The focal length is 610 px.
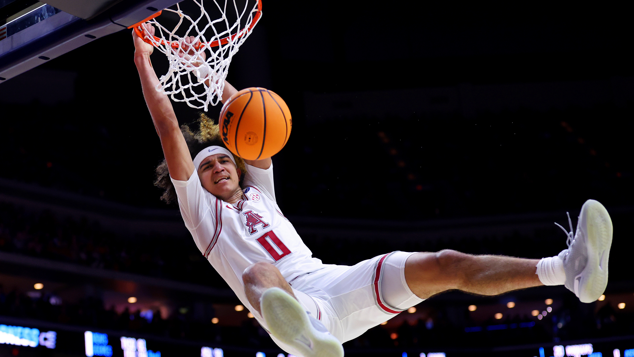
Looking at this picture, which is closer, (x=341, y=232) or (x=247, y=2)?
(x=247, y=2)

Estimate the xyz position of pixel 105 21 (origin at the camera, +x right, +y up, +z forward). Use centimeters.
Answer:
(-105, 78, 305)

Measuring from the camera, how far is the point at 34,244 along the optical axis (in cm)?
1132

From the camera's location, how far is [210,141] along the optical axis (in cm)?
471

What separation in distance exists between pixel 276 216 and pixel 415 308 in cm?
1341

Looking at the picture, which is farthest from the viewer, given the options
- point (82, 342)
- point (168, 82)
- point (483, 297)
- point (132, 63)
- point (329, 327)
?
point (483, 297)

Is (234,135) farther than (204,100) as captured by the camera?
No

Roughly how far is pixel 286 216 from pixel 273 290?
11376mm

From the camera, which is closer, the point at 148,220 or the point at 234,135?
the point at 234,135

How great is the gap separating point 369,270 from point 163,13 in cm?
234

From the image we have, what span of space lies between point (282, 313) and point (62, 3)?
1.82 meters

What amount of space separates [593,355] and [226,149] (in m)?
9.48

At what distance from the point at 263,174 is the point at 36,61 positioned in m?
1.62

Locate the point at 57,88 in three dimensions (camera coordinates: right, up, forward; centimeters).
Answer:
(-624, 216, 1472)

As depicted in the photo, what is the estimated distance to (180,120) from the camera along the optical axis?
278 inches

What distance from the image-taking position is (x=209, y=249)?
3.88 meters

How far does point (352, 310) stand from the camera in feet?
11.9

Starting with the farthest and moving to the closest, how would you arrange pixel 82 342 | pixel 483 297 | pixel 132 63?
pixel 483 297 > pixel 132 63 > pixel 82 342

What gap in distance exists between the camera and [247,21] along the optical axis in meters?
4.39

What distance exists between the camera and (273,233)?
152 inches

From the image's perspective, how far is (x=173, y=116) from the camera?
387cm

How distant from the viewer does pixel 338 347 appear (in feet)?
9.19

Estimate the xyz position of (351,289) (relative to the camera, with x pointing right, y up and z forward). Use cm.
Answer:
(20, -66, 362)
